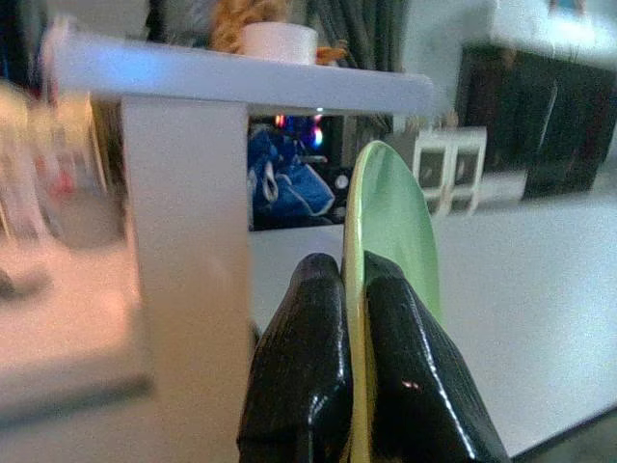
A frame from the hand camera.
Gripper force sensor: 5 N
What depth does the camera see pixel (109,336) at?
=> The camera is 34 centimetres from pixel (109,336).
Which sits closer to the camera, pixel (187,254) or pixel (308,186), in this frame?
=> Closer: pixel (187,254)
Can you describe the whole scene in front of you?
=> My dark gripper fingers are holding a thin green, plate-like item on edge in a cluttered indoor space. Behind it are a pale shelf or counter with a white round object on top, a broad white surface, and some blue fabric. The background is blurry, with dark furniture towards the upper right.
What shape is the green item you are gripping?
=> Round and thin, seen nearly edge-on
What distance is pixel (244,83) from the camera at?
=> I'd estimate 31 centimetres.
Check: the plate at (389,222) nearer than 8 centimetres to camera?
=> No
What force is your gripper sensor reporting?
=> 5 N
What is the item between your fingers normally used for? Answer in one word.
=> Eating
